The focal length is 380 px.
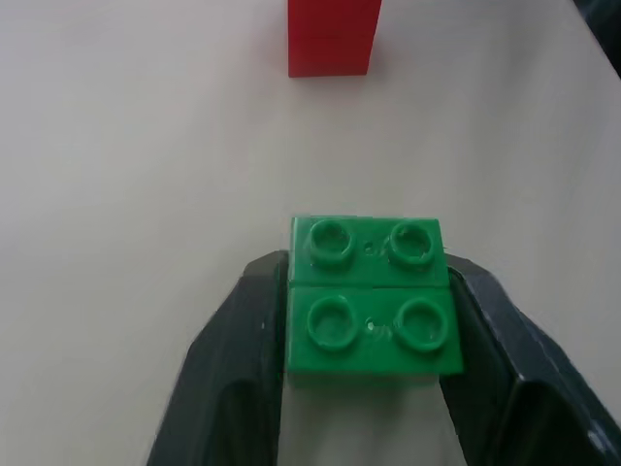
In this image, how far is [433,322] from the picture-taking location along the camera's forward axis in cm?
7.4

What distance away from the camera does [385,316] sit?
2.93 inches

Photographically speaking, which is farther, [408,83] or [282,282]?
[408,83]

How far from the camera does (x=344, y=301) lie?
7.5cm

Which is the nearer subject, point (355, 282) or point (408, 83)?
point (355, 282)

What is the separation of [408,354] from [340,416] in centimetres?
2.9

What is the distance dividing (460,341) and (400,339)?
0.042ft

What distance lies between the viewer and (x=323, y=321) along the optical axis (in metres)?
0.075

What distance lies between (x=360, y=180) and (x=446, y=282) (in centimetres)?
5.6

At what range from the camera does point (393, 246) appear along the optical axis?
0.080 metres

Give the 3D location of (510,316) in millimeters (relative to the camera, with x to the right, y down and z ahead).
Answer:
(36, 15, 68)

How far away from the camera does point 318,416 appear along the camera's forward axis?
8.8 centimetres

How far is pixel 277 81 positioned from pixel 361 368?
117mm

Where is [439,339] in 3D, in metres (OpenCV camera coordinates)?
(0.024, 0.019, 0.071)

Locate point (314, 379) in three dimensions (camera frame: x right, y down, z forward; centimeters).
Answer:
(0.1, 3.1, 8.1)

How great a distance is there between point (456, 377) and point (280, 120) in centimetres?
10.3

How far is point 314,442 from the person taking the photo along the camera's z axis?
0.086 metres

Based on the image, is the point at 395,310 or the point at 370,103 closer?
the point at 395,310

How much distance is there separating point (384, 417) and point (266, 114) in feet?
0.352

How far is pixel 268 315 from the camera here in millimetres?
70

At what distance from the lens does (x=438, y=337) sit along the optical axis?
0.235 feet
